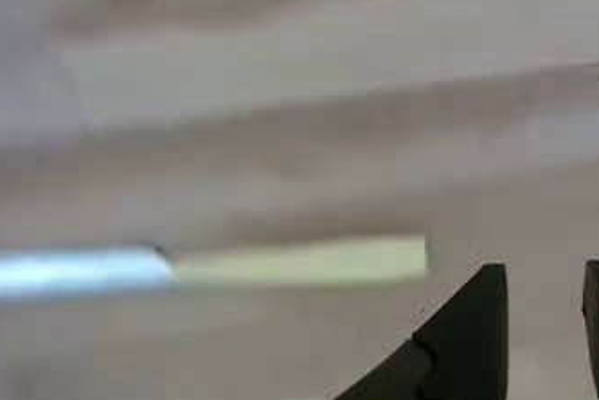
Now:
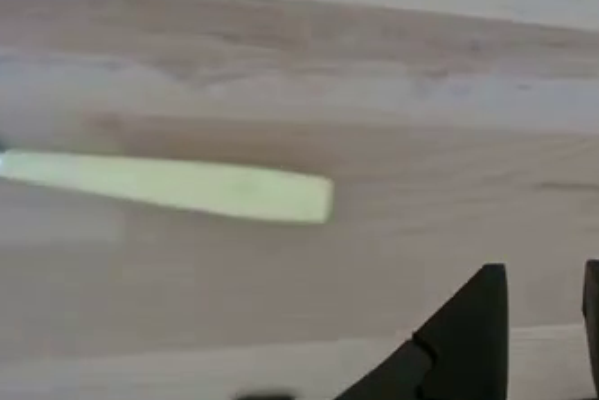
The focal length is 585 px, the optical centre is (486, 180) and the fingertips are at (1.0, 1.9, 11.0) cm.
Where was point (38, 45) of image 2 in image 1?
[184, 175]
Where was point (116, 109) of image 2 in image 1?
[245, 211]
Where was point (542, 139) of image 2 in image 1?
out of view
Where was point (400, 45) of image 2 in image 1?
[461, 110]
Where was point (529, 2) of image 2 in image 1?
[568, 47]
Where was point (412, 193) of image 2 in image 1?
[495, 234]
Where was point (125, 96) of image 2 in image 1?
[250, 200]
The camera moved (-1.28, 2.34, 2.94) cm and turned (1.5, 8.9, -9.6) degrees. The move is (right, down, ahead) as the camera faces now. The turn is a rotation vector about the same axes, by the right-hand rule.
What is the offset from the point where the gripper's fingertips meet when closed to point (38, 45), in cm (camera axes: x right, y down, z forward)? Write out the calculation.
Same point in image 1: (184, 175)
Lens distortion: small
Corrected for the turn = (184, 175) rotated by (-1.5, -8.9, 9.6) degrees = (63, 127)
Shift in y = 127 - 45 = 82 px
Pixels from centre = 127 - 180 = -53 px
Depth = (focal length * move down - pixels from centre * move ahead) / shift = (585 * 2.34 - (-53) * 2.94) / 82 = (1368.9 - (-155.82)) / 82 = 1524.72 / 82 = 18.6 cm
Right of the camera: about -14.4 cm
Down from the camera: about -4.4 cm
Offset = (right, down, depth) - fingertips = (-14.4, -4.4, 18.6) - (1.0, 1.9, 11.0) = (-15.4, -6.3, 7.6) cm
Would the fingertips close on that exact spot? no
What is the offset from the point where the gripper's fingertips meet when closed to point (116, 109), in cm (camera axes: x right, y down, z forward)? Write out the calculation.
Same point in image 1: (245, 211)
Lens distortion: small
Corrected for the turn = (245, 211) rotated by (-1.5, -8.9, 9.6) degrees = (127, 177)
Shift in y = 177 - 109 = 68 px
Pixels from centre = 177 - 180 = -3 px
Depth = (focal length * move down - pixels from centre * move ahead) / shift = (585 * 2.34 - (-3) * 2.94) / 68 = (1368.9 - (-8.82)) / 68 = 1377.72 / 68 = 20.3 cm
Right of the camera: about -13.0 cm
Down from the camera: about -2.5 cm
Offset = (right, down, depth) - fingertips = (-13.0, -2.5, 20.3) - (1.0, 1.9, 11.0) = (-14.0, -4.4, 9.3) cm
Would the fingertips close on that exact spot? no
